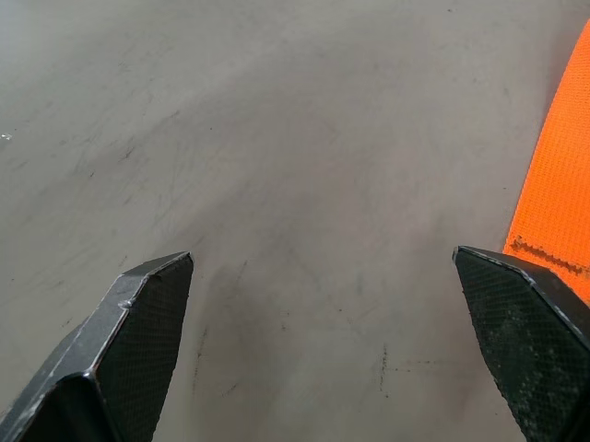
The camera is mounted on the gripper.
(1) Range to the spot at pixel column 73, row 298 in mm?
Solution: 109 millimeters.
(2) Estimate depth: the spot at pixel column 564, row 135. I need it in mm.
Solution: 138 millimeters.
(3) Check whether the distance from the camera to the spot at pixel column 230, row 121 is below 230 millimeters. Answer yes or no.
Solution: Yes.
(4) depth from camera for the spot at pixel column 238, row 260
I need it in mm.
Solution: 117 millimeters.
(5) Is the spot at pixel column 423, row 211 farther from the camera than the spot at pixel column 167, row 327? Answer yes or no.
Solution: Yes.
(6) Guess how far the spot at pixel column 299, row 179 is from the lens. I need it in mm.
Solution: 129 millimeters.
